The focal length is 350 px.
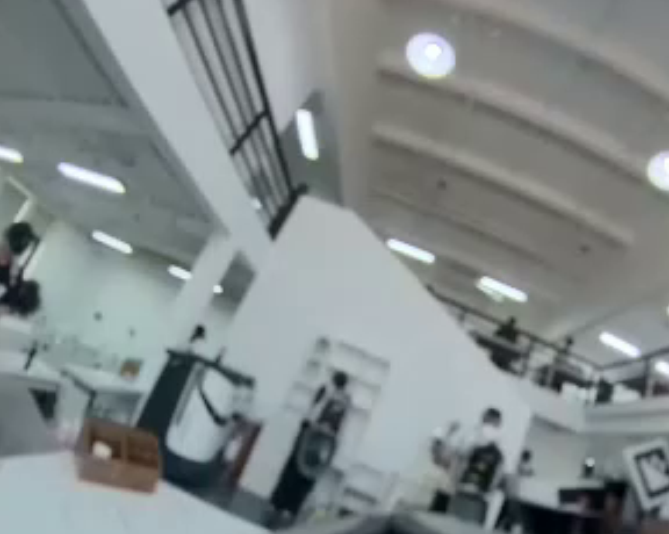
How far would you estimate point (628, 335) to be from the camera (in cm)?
675.0

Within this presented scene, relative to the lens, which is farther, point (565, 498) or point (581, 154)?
point (581, 154)

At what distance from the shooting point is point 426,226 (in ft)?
27.486

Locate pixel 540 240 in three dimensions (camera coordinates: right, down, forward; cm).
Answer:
(431.1, -71.7, 676.3)

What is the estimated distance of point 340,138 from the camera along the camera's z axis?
565.7 cm

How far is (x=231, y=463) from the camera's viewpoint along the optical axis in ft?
10.258

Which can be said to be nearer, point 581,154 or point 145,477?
point 145,477

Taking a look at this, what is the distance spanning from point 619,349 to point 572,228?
437.7cm

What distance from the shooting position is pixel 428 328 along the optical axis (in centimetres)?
412.3

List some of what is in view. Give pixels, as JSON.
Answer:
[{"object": "box", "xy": [119, 453]}]

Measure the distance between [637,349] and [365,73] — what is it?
29.654 feet

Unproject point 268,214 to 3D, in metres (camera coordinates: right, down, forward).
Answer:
(-0.905, -0.726, 4.899)

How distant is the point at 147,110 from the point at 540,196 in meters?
6.082

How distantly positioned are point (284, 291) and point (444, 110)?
4.145m

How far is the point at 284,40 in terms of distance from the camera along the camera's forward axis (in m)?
3.731

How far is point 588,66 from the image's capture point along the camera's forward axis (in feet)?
12.809

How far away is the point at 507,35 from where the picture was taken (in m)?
4.255

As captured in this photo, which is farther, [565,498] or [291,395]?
[291,395]
